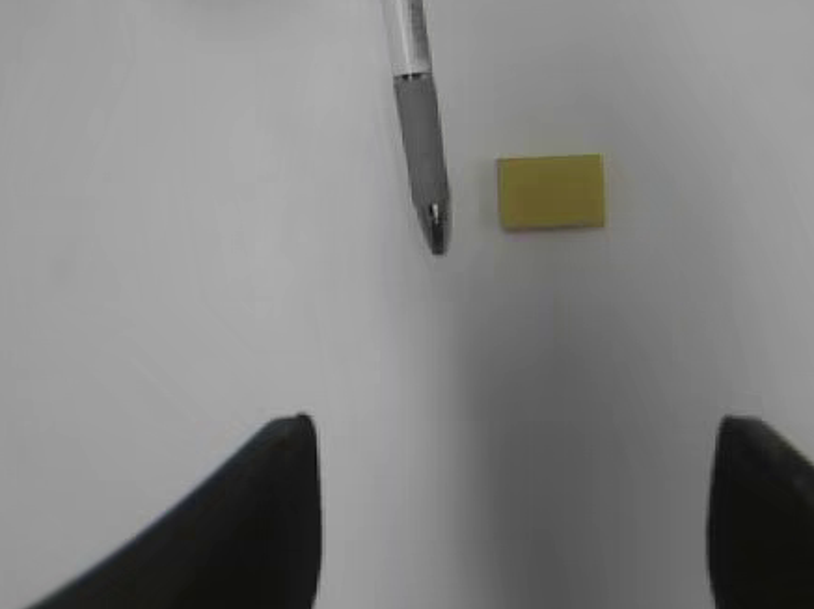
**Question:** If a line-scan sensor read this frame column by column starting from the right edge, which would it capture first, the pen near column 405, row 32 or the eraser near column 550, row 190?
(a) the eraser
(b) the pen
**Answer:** a

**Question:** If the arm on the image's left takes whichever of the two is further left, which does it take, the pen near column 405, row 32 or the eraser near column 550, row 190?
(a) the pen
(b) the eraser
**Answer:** a

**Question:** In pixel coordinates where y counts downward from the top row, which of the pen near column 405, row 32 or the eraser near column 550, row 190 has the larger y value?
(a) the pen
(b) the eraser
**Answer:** b

